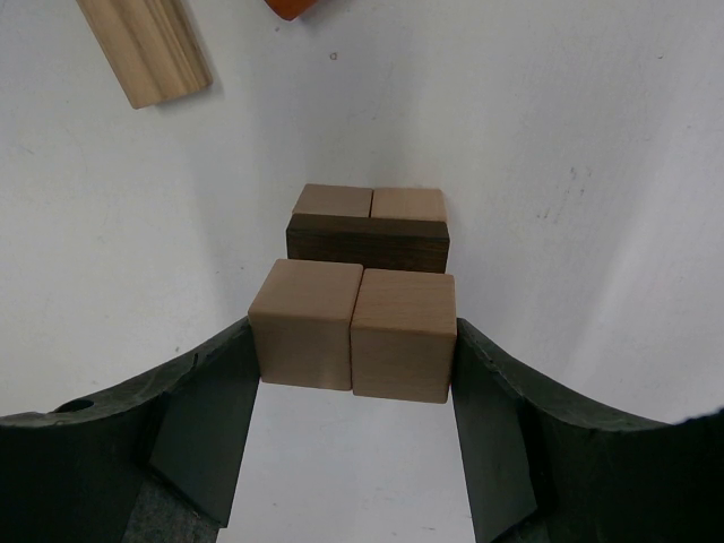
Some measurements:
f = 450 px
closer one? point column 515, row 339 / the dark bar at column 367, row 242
dark bar at column 367, row 242

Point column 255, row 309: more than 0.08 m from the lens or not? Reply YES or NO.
YES

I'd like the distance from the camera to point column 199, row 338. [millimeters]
253

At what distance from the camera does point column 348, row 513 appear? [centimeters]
34.3

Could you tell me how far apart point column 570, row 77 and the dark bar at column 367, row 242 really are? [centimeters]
10.1

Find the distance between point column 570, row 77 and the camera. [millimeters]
169

